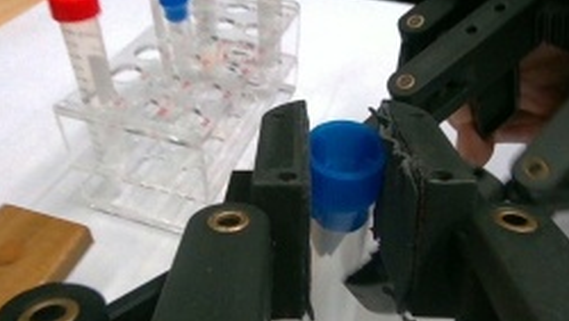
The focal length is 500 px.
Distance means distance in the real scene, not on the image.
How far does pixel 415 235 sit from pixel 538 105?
0.118m

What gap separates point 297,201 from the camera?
0.245ft

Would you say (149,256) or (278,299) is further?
(149,256)

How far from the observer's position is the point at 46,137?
1.094 feet

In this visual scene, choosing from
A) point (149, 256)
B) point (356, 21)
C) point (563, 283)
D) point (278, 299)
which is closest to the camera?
point (563, 283)

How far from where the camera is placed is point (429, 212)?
0.074 metres

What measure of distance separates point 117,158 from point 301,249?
0.211 meters

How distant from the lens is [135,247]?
270 millimetres

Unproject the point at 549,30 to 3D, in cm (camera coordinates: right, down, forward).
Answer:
(7.8, -3.8, 14.0)

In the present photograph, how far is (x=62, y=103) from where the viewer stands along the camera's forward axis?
244mm

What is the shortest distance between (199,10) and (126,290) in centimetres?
18.2

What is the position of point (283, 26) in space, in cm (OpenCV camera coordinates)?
(-0.1, -8.6, 31.2)

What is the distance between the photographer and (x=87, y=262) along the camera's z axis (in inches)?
10.34

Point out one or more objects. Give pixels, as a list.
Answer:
- blue screw cap [347, 176]

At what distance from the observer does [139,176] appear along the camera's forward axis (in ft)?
0.912

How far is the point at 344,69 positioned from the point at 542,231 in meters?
0.346

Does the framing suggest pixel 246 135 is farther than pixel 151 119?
Yes

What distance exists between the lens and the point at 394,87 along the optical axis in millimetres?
139
